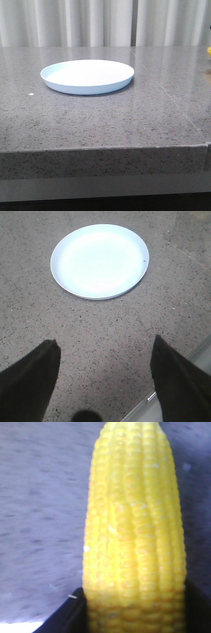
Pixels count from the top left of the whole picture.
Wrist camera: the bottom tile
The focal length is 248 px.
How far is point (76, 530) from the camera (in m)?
0.16
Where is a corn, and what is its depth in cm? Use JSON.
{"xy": [133, 538], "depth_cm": 9.1}
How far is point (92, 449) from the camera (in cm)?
16.2
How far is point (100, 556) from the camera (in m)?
0.09
